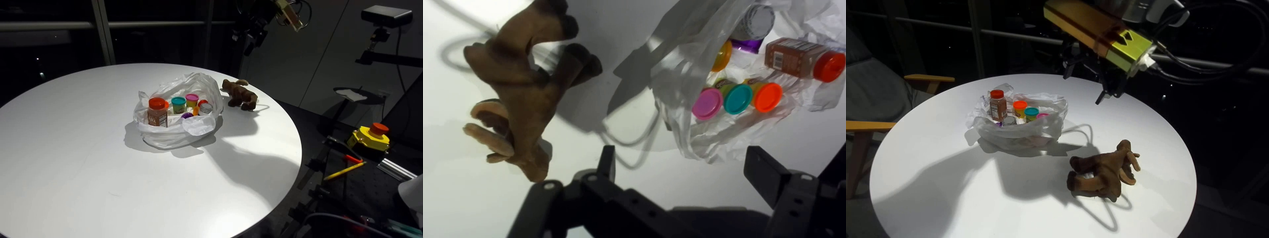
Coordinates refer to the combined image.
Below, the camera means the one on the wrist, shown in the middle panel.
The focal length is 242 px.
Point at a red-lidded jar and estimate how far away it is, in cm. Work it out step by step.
Position in the image: (793, 58)
Edge pixels: (800, 78), (809, 42)
Size in pixels = sqrt((809 - 800)^2 + (78 - 42)^2) = 37 px
Actual size: about 5.8 cm
Distance = focal length * actual size / size in pixels = 242 * 5.8 / 37 = 37.9 cm
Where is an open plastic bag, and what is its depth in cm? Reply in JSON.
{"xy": [679, 95], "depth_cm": 28.9}
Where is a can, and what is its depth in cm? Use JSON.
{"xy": [758, 21], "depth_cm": 29.4}
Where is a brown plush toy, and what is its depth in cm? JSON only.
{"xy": [526, 95], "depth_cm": 27.1}
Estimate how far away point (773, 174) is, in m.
0.128
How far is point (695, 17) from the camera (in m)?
0.350
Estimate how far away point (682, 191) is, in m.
0.527
